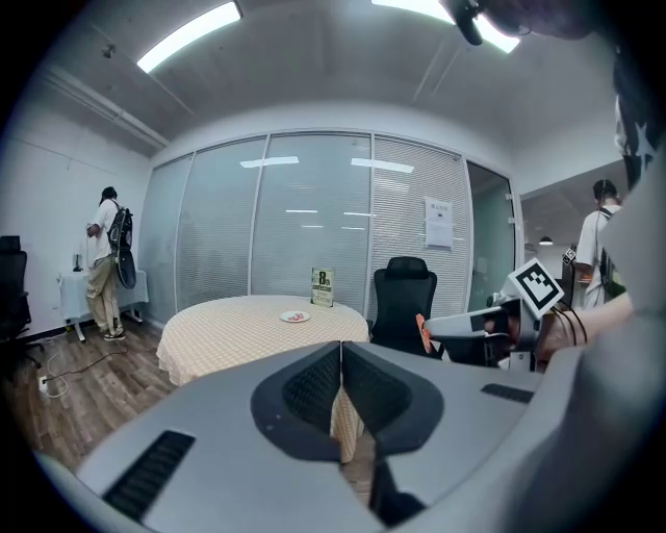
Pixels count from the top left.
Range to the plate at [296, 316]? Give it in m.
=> 0.78m
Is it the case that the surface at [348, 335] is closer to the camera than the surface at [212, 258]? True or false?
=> True
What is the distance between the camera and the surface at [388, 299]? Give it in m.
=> 1.23m
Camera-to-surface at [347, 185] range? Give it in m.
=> 1.36m
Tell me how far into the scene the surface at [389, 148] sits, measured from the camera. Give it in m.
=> 1.34m
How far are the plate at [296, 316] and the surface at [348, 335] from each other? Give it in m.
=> 0.31m
